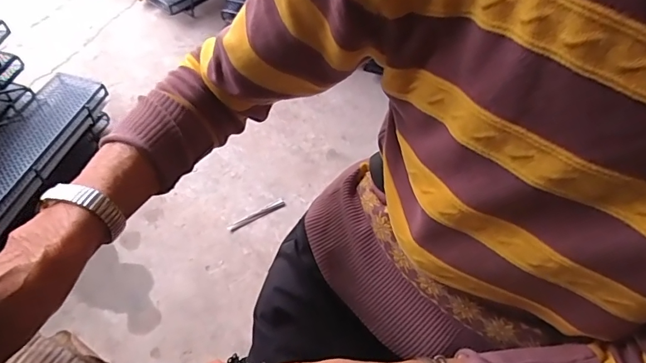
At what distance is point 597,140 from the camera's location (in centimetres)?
19.5

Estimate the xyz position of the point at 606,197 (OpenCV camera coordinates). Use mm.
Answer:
(143, 8, 216)

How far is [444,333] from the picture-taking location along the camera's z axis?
379 millimetres

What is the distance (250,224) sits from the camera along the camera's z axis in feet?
3.733

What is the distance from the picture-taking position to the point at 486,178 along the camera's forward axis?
25.3cm

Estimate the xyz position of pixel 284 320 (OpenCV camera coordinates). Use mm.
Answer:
(-43, 153, 472)

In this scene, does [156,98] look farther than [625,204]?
Yes

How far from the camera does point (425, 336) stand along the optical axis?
39.4cm

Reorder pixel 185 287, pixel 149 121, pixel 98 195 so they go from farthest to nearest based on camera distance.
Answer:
pixel 185 287
pixel 149 121
pixel 98 195

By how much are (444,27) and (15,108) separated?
4.159 ft

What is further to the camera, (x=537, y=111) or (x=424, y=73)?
(x=424, y=73)

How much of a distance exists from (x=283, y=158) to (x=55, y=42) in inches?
36.89

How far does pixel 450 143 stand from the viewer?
26.4cm

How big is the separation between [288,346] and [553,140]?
13.83 inches

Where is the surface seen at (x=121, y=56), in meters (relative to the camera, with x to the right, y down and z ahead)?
(-0.699, -0.434, 1.490)

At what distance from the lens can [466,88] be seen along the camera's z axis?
233mm

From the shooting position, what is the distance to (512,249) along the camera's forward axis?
27.4 cm

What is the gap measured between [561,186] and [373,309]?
0.259 metres

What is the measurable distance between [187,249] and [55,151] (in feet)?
1.381

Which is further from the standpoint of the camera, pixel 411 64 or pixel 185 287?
pixel 185 287

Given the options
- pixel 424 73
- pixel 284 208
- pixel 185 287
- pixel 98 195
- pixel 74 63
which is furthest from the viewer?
pixel 74 63

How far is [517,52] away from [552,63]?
17mm

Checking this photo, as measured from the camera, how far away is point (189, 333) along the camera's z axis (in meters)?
0.989
